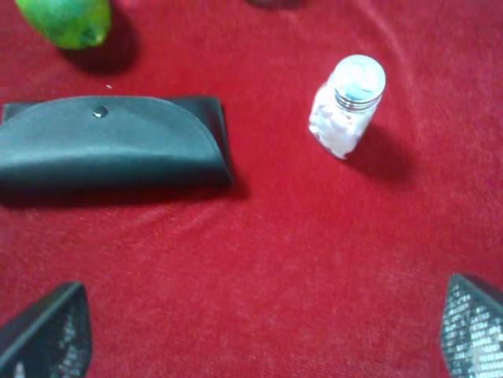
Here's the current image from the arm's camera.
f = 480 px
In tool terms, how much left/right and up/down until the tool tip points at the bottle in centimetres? right: 5.9 centimetres and up: 1.2 centimetres
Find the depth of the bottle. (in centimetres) approx. 28.8 centimetres
